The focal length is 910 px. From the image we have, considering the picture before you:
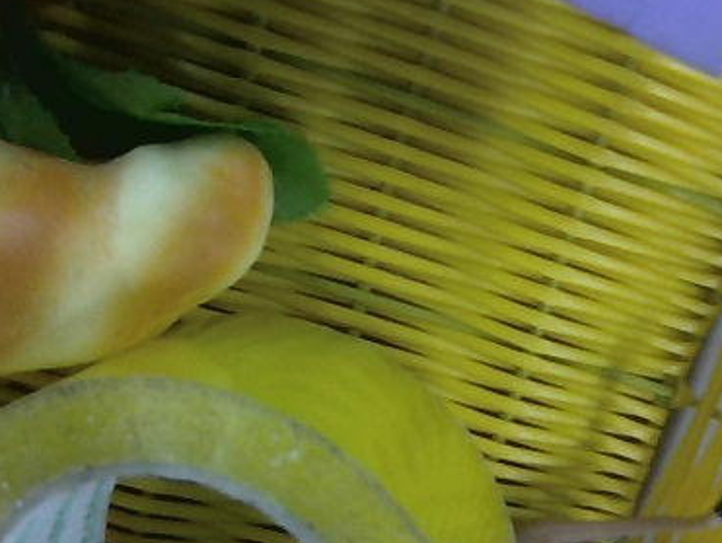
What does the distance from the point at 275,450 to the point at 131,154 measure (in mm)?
59

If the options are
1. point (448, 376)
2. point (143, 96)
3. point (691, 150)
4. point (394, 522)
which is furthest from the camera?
point (448, 376)

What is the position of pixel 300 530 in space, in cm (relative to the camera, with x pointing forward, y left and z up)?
(14.7, 1.0, -4.1)

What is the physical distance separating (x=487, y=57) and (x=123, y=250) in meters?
0.08

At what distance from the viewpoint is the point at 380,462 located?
151mm

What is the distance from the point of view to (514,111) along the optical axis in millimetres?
185

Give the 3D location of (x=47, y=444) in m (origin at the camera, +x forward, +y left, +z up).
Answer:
(0.154, 0.052, -0.029)

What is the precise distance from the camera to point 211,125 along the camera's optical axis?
0.17 meters

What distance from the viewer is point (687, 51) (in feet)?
0.39

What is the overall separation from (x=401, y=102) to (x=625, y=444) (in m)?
0.10

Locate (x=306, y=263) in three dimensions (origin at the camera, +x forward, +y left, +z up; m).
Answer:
(0.198, 0.012, 0.002)

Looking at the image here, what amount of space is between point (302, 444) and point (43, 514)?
0.186 ft

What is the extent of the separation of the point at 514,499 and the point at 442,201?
0.08m

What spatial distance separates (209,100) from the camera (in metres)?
0.18

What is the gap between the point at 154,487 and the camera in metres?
0.22

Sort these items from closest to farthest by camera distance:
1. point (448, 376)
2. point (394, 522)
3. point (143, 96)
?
point (394, 522)
point (143, 96)
point (448, 376)

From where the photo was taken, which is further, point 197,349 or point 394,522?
point 197,349

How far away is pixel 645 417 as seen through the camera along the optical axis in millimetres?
212

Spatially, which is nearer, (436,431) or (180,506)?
(436,431)

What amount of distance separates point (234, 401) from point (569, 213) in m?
0.09

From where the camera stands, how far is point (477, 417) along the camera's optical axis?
21.0cm

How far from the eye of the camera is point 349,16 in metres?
0.18
